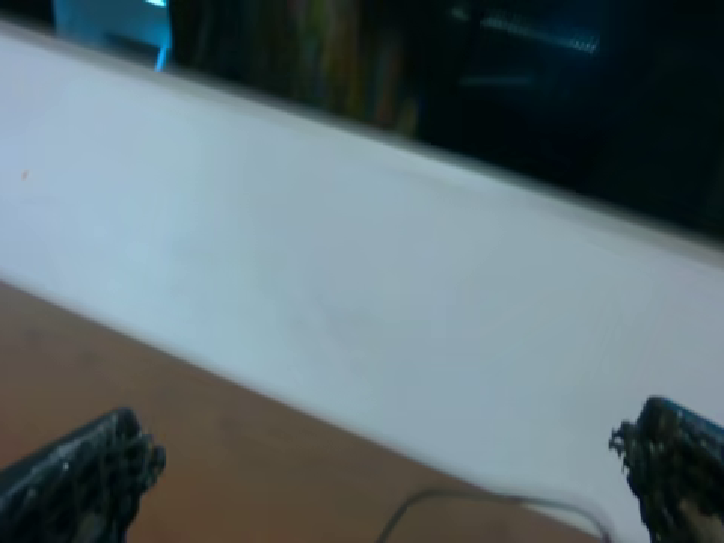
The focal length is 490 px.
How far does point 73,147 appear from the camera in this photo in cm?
71.4

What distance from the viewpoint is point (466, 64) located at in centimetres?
60.4

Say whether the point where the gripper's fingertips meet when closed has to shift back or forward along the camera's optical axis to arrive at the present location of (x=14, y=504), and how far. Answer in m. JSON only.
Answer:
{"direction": "back", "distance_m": 0.031}

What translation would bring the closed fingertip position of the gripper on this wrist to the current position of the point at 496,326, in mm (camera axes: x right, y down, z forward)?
(162, 33, 497)

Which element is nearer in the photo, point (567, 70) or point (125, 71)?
point (567, 70)

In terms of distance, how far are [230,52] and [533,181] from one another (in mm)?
445

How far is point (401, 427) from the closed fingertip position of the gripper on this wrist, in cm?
56.5

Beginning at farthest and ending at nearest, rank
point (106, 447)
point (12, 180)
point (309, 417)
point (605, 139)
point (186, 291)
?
point (12, 180) > point (186, 291) > point (309, 417) > point (605, 139) > point (106, 447)

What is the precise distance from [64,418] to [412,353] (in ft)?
1.260

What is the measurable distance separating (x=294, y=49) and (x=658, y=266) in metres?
0.530

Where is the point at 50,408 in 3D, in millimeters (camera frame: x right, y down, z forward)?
(-316, 139, 505)

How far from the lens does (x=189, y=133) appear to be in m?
0.671

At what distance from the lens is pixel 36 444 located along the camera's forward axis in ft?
1.473

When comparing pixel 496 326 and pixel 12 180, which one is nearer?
pixel 496 326

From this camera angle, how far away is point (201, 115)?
664 mm

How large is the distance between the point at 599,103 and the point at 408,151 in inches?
9.22

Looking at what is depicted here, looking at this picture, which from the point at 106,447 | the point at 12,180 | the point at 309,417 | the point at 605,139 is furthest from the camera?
the point at 12,180

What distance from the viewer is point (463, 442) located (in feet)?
2.015

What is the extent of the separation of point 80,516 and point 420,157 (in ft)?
1.859

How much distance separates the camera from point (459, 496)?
1.872ft

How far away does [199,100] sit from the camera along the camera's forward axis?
0.663 meters

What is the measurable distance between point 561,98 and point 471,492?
488mm

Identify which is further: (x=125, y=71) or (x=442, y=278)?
(x=125, y=71)

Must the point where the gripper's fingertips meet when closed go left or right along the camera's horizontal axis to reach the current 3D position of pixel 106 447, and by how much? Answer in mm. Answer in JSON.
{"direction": "left", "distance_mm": 45}

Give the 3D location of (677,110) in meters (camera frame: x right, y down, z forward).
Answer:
(0.365, -0.185, 0.547)

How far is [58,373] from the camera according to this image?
570 millimetres

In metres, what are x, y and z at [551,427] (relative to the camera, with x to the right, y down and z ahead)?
(0.230, 0.190, 0.587)
